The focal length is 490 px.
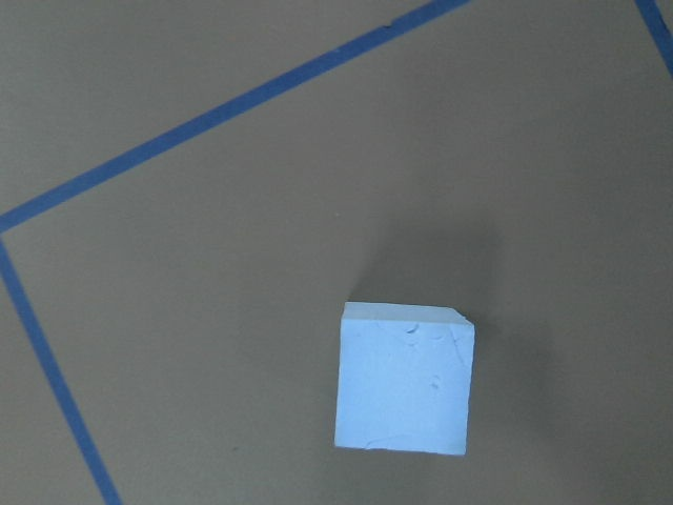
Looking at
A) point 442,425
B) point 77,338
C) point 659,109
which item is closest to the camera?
point 442,425

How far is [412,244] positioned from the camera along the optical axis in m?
0.287

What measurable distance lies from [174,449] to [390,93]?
0.252 m

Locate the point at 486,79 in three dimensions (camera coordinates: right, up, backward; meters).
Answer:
(0.086, 0.100, -0.280)

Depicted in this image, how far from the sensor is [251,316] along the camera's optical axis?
29.5 cm

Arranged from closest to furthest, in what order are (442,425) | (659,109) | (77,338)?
1. (442,425)
2. (659,109)
3. (77,338)

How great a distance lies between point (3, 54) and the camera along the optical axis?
0.977 ft

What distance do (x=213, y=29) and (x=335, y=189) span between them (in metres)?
0.119

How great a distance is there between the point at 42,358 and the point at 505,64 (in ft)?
1.083

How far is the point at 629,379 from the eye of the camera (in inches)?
11.08

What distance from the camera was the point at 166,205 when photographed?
295 millimetres

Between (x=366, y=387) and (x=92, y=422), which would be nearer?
(x=366, y=387)

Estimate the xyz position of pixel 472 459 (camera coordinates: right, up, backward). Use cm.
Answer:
(8.1, -12.1, -28.9)

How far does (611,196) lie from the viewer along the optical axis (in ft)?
0.912

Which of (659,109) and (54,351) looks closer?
(659,109)

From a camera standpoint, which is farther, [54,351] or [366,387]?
[54,351]

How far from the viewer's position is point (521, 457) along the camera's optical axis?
28.7cm

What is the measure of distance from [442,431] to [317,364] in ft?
0.306

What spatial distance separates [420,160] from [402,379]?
0.128 meters

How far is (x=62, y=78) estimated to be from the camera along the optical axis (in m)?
0.296

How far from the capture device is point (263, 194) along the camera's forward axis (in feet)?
0.954

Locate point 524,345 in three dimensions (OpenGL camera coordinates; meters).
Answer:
(0.110, -0.053, -0.285)

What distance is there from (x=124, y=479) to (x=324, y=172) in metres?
0.227
